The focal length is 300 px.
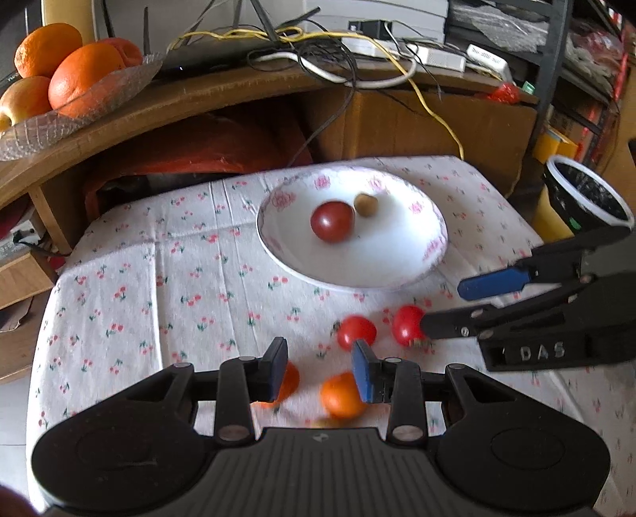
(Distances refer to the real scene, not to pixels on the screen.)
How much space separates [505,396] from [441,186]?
0.356 m

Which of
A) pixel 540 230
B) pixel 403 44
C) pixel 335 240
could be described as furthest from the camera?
pixel 540 230

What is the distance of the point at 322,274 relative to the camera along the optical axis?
0.845ft

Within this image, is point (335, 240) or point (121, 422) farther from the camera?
point (335, 240)

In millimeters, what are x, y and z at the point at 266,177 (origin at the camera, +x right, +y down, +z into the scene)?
(-65, -121, 348)

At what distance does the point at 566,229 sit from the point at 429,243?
453 millimetres

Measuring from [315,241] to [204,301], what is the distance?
0.395 feet

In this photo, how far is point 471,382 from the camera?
8.5 cm

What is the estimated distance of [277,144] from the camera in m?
0.445

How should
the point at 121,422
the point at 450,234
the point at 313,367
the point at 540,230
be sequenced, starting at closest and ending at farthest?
the point at 121,422, the point at 313,367, the point at 450,234, the point at 540,230

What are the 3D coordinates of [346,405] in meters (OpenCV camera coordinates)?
(0.016, 0.080, 0.171)

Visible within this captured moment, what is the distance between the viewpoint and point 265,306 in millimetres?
245

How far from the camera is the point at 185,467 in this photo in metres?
0.044

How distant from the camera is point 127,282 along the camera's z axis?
9.80 inches

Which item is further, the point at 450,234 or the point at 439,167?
the point at 439,167

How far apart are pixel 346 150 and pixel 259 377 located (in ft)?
1.222

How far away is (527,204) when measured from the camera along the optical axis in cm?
68.0

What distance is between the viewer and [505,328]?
0.367 feet

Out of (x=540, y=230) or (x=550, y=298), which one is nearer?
(x=550, y=298)

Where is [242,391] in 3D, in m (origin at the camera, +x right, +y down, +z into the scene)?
(-0.022, 0.033, 0.079)

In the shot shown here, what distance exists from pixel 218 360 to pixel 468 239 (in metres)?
0.284

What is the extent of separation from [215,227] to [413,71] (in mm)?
320

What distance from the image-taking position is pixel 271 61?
0.308 metres
